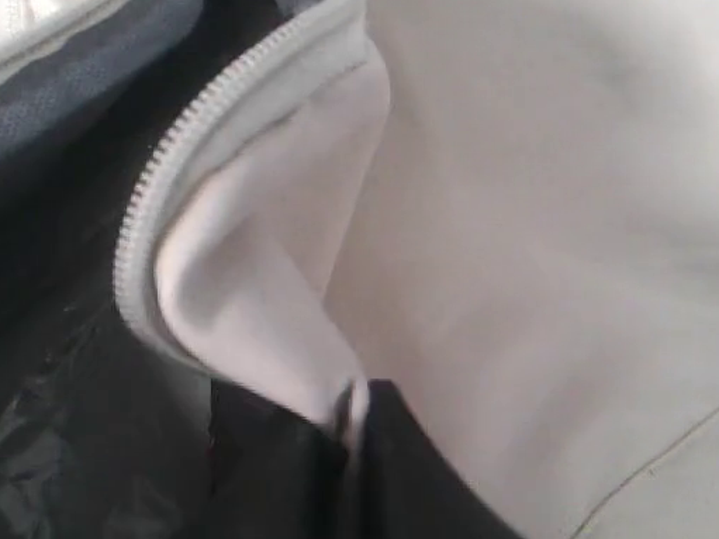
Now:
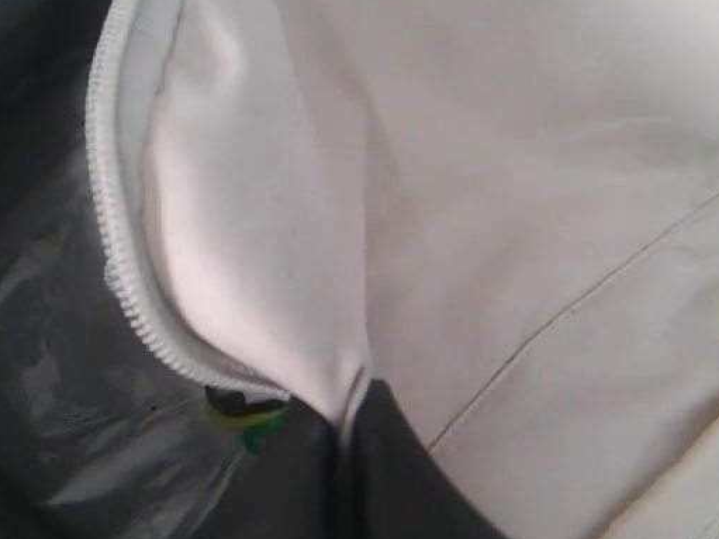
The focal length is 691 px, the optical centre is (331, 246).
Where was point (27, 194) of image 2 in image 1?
[32, 320]
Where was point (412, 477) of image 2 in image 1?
on the gripper
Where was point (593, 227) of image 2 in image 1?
[673, 368]
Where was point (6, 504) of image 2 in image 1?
out of view
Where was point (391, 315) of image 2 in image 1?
hidden
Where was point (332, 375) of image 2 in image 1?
moved
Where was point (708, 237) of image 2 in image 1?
out of view
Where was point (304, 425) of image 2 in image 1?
on the gripper
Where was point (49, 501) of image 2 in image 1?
out of view
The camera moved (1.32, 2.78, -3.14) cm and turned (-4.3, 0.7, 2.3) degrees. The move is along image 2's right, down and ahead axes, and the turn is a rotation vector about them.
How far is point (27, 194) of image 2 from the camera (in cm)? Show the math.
Same point in image 1: (32, 320)
Lens distortion: small
Corrected for the turn = (32, 320) rotated by (4.3, -0.7, -2.3) degrees = (26, 280)
Parallax in y = 280 - 194 = 86 px
Pixels from centre = 280 - 246 = 34 px
Depth = (focal length · move down - pixels from centre · move ahead) / parallax = (691 · 2.78 - 34 · (-3.14)) / 86 = (1920.98 - (-106.76)) / 86 = 2027.74 / 86 = 23.6 cm
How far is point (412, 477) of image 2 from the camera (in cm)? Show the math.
Same point in image 1: it moves with the camera, so can't triangulate
Estimated depth ≈ 8.4 cm
